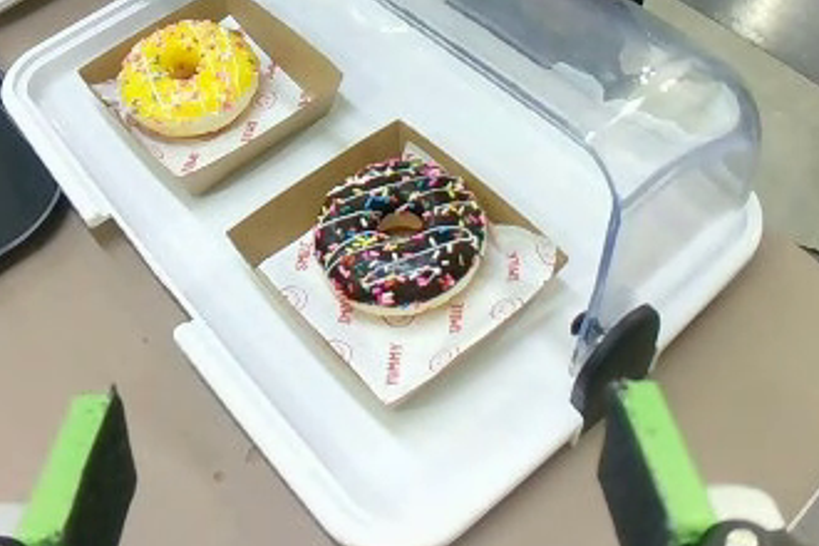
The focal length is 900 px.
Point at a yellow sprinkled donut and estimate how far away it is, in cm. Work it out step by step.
Position in the image: (189, 75)
Endpoints: (120, 79), (259, 79)
Span in pixels = 259 - 120 = 139 px
Actual span ≈ 9.1 cm
Depth = focal length × actual span / span in pixels = 900 × 9.1 / 139 = 58.9 cm
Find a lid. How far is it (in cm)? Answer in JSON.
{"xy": [663, 117], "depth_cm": 33.4}
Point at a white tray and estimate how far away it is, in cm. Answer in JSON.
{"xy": [393, 482], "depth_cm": 39.8}
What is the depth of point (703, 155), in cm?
33.7
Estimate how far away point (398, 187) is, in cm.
48.1
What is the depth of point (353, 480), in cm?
40.4
